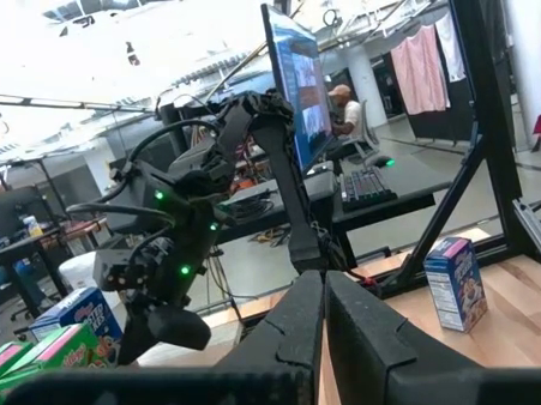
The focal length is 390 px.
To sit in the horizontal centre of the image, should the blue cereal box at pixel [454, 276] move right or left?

Left.

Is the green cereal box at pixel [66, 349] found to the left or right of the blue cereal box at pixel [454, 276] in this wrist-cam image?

Left.

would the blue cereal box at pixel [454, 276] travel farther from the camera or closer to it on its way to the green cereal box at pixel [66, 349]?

Closer.

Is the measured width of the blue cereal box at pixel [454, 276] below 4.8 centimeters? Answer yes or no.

No.

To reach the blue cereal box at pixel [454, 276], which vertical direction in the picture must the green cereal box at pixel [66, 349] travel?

Up.

